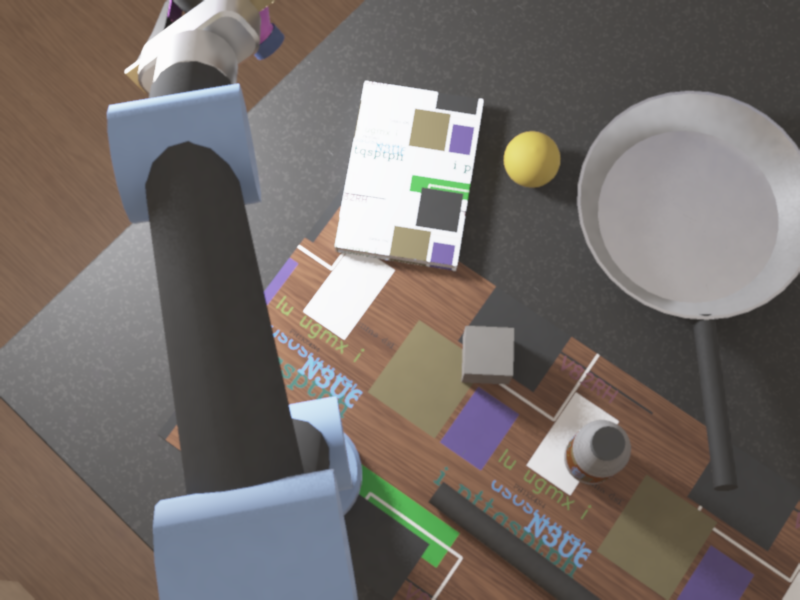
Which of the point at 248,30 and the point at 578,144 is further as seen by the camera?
the point at 578,144

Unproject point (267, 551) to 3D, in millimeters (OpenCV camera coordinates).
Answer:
(-59, 112, 554)

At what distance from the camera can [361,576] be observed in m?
1.190

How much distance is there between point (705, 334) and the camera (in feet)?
3.944

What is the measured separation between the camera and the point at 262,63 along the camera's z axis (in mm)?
2211

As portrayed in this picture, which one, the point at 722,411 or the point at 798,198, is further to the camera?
the point at 798,198

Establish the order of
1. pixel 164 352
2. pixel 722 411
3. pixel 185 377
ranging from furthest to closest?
pixel 164 352
pixel 722 411
pixel 185 377

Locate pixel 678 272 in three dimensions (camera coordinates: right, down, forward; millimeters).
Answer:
(283, -28, 1262)

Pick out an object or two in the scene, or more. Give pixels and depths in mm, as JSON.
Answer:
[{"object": "pan", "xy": [695, 222], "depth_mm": 1276}, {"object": "bottle", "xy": [597, 452], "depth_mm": 1111}]

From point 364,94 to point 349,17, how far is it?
102mm

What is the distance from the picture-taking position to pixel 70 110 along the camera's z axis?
2.188 meters

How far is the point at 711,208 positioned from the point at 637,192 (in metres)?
0.077

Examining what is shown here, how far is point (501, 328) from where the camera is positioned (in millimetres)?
1202

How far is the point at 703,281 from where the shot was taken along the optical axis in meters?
1.260

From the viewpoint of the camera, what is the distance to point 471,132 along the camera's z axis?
1282 millimetres

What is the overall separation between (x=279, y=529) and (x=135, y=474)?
69.2cm

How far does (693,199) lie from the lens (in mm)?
1282

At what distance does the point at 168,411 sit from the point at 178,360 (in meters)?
0.589
